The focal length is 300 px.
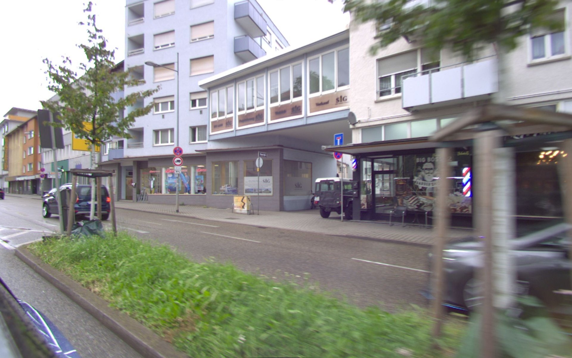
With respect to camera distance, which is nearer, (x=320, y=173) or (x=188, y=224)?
(x=188, y=224)

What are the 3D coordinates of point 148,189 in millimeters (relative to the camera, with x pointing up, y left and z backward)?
(-1080, 13176, -29351)

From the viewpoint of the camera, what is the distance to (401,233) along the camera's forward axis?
1038cm

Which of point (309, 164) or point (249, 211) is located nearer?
point (249, 211)

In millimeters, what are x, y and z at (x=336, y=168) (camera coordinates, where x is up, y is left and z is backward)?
(820, -4717, -25501)

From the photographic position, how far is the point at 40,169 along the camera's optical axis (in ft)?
164

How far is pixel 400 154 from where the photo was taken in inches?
490

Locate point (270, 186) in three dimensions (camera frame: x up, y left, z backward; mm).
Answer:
(-550, 718, -19795)

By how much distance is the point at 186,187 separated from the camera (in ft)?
81.0

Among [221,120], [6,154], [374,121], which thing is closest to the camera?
[374,121]

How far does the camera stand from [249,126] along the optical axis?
19186mm

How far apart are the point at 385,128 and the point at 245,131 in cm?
937

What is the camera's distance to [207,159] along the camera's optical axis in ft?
71.4

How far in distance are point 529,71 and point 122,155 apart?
31.8 meters

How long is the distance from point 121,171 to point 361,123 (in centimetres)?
2640

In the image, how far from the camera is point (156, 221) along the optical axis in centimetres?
1496

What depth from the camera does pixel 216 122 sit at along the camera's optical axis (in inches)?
840

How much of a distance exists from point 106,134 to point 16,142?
242ft

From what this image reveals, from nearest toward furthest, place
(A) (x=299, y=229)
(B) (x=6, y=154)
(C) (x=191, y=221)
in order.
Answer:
(A) (x=299, y=229), (C) (x=191, y=221), (B) (x=6, y=154)

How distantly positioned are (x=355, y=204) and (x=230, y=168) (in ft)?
31.2

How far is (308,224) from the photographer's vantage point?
523 inches

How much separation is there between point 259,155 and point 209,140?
14.0ft

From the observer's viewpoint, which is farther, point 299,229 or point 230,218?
point 230,218
